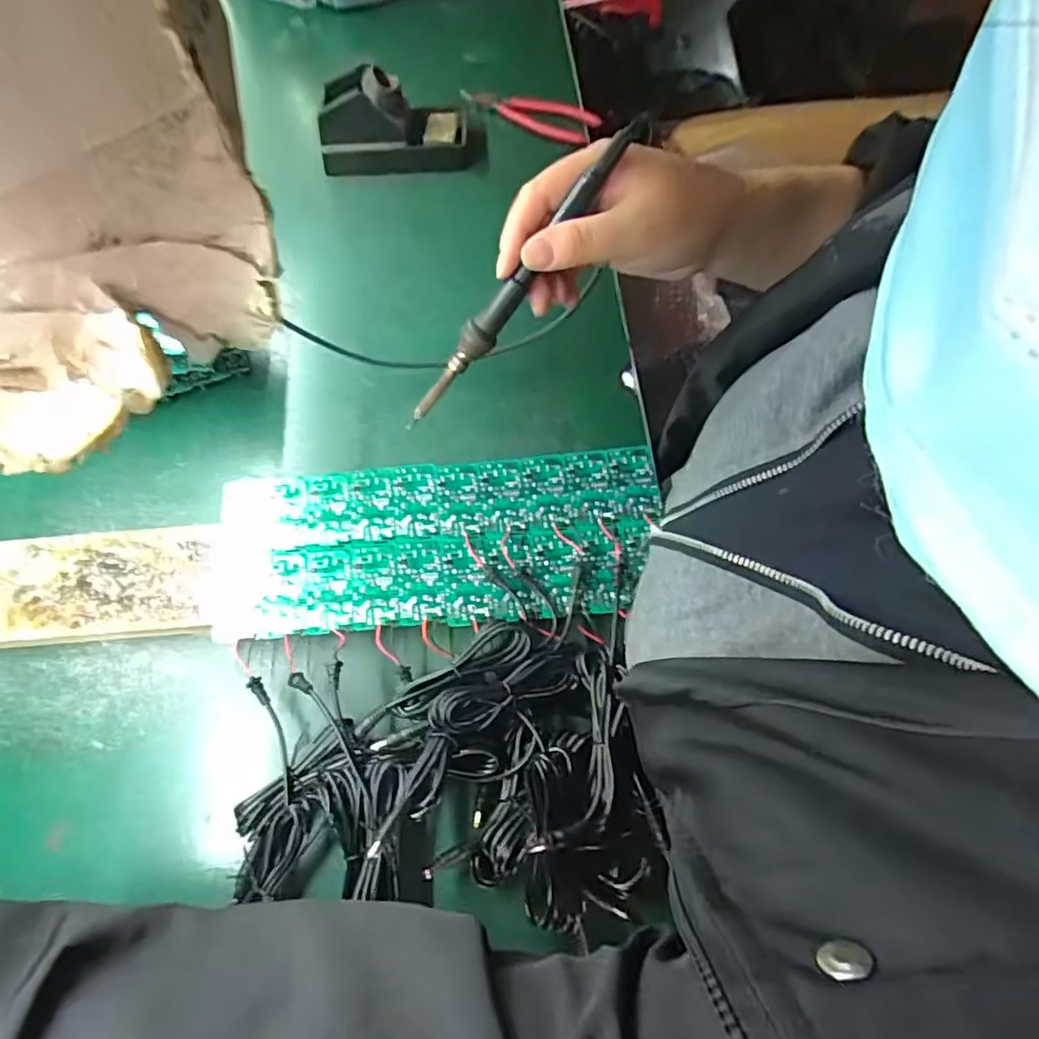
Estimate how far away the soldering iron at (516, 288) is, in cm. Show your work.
Opposite edges: (642, 117), (415, 422)
True span across the line of sight: about 23.2 cm
Apparent span = sqrt((642 - 415)^2 + (422 - 117)^2) = 380 px
Focal length: about 580 px
Distance = focal length * true span / apparent span = 580 * 23.2 / 380 = 35.4 cm
